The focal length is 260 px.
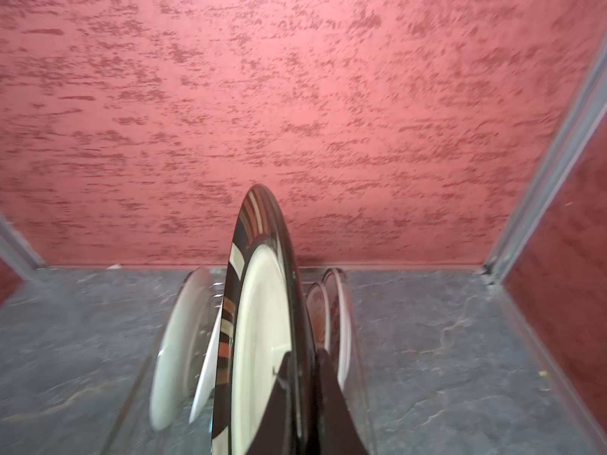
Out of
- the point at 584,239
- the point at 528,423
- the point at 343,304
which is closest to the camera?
the point at 343,304

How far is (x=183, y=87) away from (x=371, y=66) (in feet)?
0.993

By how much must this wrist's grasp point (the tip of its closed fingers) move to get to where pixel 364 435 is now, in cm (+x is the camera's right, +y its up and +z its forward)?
(9.3, -24.1, 29.3)

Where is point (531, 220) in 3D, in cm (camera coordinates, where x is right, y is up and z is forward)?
(47.1, 1.4, 53.0)

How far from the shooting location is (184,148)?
0.478 m

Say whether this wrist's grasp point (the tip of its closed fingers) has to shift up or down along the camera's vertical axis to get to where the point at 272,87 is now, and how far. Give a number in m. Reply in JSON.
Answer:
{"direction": "up", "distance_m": 0.262}

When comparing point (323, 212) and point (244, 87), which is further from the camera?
point (323, 212)

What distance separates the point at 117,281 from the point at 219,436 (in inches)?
22.91

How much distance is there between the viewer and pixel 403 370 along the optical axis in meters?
0.453

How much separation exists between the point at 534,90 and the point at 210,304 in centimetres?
60.0

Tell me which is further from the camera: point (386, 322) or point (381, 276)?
point (381, 276)

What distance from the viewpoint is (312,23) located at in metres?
0.358

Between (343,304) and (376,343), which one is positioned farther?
(376,343)

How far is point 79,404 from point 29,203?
0.439 metres

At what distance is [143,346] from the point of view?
0.504 metres

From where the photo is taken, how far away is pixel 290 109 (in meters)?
0.430

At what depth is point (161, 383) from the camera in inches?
11.39

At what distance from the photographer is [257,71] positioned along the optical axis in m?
0.396

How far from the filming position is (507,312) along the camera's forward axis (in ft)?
1.730

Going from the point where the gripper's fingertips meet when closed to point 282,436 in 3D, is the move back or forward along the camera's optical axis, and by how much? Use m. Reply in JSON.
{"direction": "back", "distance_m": 0.034}

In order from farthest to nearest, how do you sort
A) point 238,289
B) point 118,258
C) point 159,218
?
1. point 118,258
2. point 159,218
3. point 238,289

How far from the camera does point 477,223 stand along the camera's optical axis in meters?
0.574

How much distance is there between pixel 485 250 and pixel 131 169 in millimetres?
812

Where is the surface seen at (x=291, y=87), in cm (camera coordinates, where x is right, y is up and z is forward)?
(-1.9, 21.2, 40.8)

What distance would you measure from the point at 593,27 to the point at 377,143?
0.324 m

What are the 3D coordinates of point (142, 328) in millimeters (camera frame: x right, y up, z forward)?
(-333, -195, 532)

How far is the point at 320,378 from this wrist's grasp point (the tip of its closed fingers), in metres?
0.020
